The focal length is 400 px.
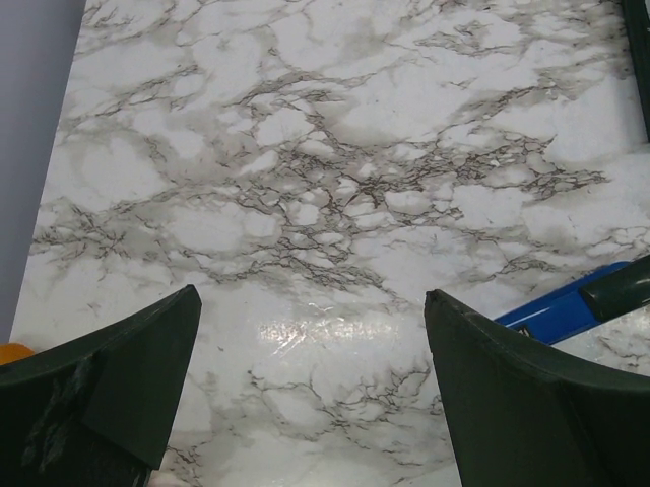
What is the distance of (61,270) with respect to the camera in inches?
15.41

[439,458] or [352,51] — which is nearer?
[439,458]

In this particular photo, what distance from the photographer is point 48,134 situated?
1.500ft

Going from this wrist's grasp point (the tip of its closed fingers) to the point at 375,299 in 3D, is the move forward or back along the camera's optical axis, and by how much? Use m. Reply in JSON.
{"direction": "forward", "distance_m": 0.182}

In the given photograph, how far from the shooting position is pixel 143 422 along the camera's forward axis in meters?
0.105

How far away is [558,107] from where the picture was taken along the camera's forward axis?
35.1cm

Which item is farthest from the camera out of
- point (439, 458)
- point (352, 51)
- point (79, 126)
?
point (79, 126)

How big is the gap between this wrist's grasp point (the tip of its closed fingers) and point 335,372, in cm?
19.0

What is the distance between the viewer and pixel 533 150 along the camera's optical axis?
34.4 centimetres

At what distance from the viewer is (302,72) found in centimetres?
40.8

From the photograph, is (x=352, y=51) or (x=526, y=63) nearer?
(x=526, y=63)

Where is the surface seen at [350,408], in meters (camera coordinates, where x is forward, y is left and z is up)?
(0.311, -0.018, -0.126)

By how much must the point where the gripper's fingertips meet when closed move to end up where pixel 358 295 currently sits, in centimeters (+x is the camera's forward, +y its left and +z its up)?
(18.6, -3.2, -2.1)

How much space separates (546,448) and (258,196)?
0.337 meters

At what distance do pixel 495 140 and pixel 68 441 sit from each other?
0.366 meters

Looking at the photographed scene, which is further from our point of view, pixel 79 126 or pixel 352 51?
pixel 79 126

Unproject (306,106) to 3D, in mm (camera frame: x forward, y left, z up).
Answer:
(396, 21, 142)

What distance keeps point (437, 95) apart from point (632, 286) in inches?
8.99

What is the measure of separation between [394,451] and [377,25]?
0.400 metres

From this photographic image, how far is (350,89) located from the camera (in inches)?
15.45

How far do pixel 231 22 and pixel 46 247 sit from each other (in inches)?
12.31

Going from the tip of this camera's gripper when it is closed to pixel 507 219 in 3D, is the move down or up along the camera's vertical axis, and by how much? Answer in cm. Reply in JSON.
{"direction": "up", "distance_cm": 4.3}

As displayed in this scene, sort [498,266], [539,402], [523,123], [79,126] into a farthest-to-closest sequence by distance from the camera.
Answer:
1. [79,126]
2. [523,123]
3. [498,266]
4. [539,402]

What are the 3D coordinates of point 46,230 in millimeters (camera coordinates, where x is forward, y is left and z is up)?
(408, 292, 18)

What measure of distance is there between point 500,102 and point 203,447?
395mm

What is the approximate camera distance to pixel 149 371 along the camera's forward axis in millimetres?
108

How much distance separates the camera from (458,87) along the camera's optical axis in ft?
1.223
